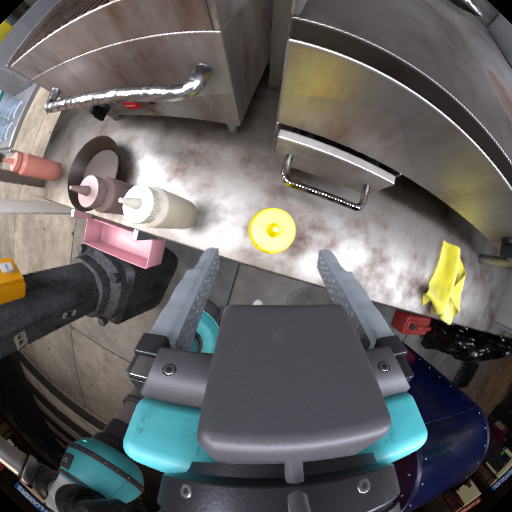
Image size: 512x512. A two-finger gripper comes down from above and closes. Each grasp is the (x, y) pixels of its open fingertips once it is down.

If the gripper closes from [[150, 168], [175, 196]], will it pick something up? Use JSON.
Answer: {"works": false, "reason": "misses"}

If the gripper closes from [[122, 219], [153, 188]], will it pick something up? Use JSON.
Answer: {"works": true}

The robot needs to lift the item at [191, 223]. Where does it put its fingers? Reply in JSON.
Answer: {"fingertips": [[123, 218], [146, 183]]}

